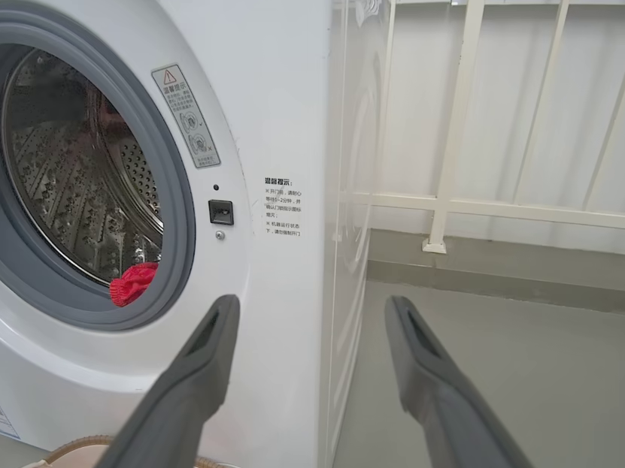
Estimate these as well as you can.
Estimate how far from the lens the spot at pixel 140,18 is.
Approximately 27.0 centimetres.
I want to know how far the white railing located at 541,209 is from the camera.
Approximately 105.8 centimetres.
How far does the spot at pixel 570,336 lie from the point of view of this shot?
Approximately 89.5 centimetres.
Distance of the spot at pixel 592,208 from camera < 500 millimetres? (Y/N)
N.
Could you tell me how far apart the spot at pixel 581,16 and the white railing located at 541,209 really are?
Approximately 48.7 centimetres.
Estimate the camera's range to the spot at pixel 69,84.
Approximately 57.0 centimetres.
